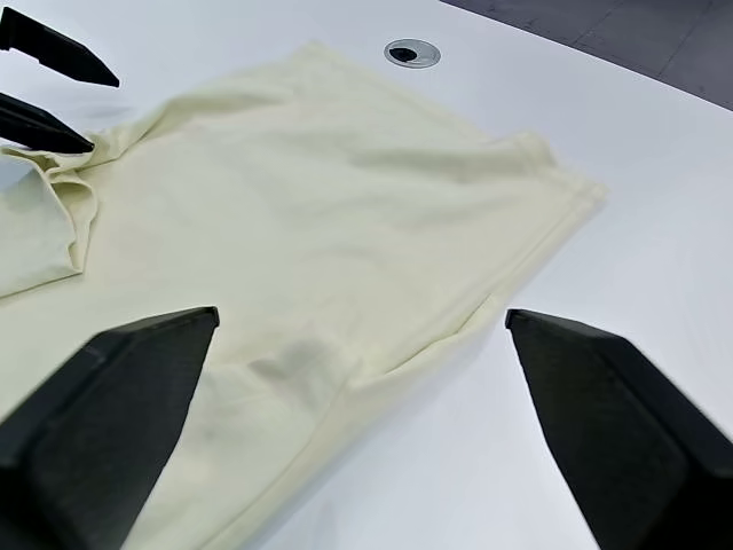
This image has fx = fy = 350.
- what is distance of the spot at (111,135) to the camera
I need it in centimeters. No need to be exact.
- 26 cm
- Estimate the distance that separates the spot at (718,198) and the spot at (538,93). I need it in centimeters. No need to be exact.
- 18 cm
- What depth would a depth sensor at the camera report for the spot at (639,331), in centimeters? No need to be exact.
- 21 cm
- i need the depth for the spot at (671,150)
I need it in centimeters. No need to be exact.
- 30 cm
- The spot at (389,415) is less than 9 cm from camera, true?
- no
